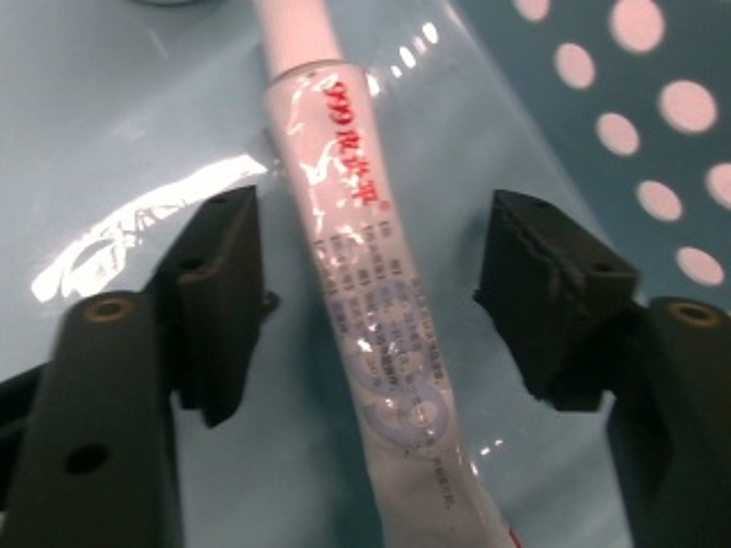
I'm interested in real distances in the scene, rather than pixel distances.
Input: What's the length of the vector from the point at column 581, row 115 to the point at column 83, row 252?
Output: 10.5 centimeters.
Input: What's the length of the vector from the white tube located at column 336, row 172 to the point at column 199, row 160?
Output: 3.5 centimeters.
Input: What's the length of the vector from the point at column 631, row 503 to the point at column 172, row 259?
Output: 7.5 centimeters.
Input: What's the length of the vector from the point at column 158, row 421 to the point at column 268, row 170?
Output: 6.6 centimeters.
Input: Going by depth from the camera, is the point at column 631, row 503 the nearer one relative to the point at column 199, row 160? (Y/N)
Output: Y.
